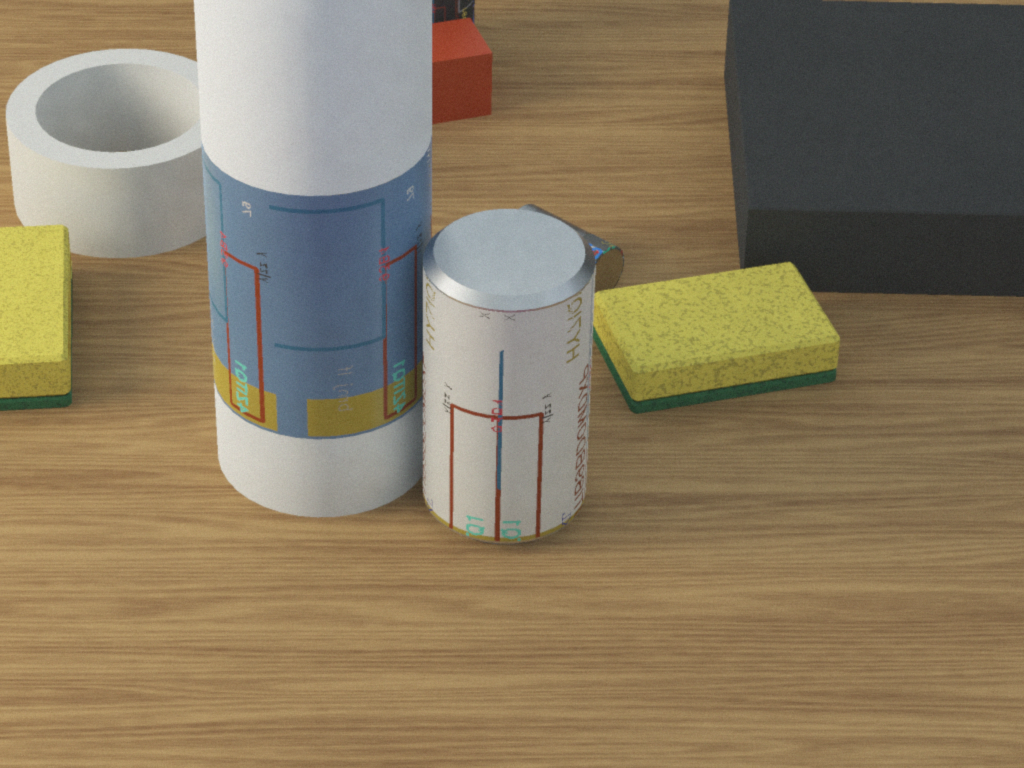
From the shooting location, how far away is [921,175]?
1321 millimetres

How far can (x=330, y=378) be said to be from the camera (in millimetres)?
1153

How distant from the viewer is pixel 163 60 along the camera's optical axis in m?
1.381

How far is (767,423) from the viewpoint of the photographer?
4.098 feet

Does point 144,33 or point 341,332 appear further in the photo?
point 144,33

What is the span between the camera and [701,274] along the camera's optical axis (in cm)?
133.5

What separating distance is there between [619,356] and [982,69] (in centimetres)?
26.1

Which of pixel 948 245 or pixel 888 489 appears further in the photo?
pixel 948 245

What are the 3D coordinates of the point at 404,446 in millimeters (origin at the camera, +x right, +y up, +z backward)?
(-43, -25, -1193)

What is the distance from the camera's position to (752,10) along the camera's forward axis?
56.47 inches

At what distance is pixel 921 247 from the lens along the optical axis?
1309mm

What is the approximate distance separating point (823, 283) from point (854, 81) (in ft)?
0.382

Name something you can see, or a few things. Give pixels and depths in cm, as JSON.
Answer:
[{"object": "can", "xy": [506, 374], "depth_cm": 112.7}]

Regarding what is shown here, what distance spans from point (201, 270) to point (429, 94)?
247 millimetres

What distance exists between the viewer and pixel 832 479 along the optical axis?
122.0 centimetres

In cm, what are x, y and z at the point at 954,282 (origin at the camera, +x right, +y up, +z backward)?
(19.7, 4.5, -132.0)

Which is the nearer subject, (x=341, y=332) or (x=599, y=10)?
(x=341, y=332)

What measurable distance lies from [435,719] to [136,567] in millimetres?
146
